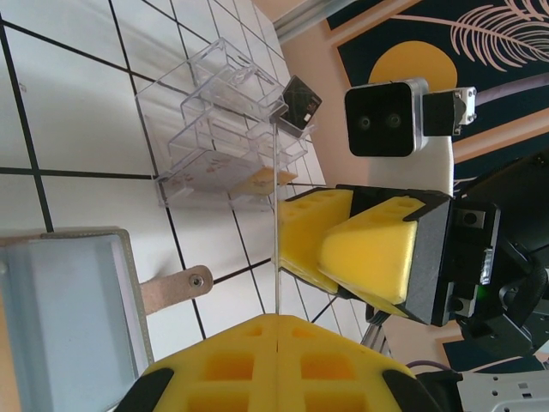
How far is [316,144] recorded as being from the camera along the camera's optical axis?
0.805 metres

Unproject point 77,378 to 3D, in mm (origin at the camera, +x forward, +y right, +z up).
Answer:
(174, -101, -88)

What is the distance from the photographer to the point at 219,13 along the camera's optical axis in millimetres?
515

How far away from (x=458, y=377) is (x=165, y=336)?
37.5 cm

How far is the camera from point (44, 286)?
0.570ft

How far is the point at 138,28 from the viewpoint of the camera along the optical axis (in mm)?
328

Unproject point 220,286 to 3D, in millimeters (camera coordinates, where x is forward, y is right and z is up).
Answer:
(314, -48, -72)

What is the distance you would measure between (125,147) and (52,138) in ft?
0.189

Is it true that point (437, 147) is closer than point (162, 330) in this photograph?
Yes

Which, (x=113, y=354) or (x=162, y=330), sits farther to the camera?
(x=162, y=330)

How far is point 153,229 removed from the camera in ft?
0.867

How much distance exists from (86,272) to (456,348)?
0.739 m

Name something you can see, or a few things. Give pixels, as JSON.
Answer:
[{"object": "clear tray", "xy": [171, 112]}]

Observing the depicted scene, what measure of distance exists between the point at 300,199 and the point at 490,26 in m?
0.721

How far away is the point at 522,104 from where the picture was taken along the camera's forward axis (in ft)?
2.089

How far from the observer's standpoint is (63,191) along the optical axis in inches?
8.25

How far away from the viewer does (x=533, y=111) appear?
62.9 cm
